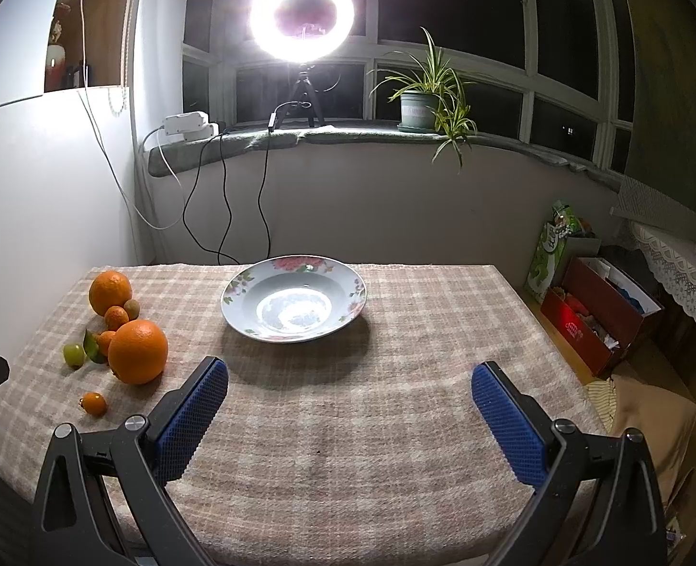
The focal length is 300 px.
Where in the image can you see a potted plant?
(419, 104)

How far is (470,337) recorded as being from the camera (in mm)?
335

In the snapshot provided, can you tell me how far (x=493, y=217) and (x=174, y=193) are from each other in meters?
0.872

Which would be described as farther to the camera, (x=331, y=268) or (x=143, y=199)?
(x=143, y=199)

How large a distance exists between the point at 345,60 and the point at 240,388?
140.6cm

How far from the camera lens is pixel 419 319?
36.6 centimetres

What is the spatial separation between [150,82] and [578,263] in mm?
1336

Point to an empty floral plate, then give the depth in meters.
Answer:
(293, 305), 0.376 meters

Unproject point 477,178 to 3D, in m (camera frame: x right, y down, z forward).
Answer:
(0.337, -0.270, 0.684)

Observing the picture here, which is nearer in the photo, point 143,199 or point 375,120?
point 143,199

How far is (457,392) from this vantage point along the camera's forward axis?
0.263 meters

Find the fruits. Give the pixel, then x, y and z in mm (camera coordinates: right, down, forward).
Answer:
(138,351), at (-207, 69, 231)

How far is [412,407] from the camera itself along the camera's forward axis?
0.826 feet

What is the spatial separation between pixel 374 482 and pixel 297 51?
88.1 centimetres

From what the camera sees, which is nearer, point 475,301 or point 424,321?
point 424,321

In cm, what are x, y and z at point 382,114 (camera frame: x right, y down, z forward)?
(16.7, -80.4, 124.2)

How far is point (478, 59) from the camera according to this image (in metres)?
1.059

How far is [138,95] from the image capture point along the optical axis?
0.521 metres

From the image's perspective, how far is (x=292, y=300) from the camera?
15.03 inches

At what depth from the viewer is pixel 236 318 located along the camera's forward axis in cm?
31.9
